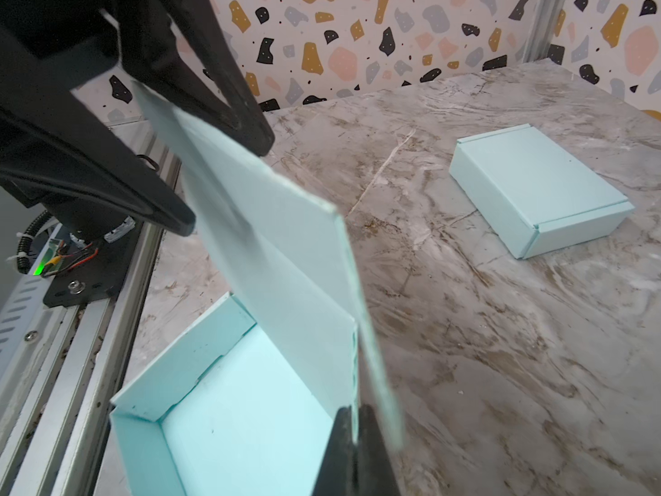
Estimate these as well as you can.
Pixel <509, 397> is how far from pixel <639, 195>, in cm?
29.4
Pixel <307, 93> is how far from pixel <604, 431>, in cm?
64.2
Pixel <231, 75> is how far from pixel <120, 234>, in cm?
32.7
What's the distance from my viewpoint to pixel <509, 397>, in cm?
21.6
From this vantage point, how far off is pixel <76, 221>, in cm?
35.0
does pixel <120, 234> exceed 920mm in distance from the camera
no
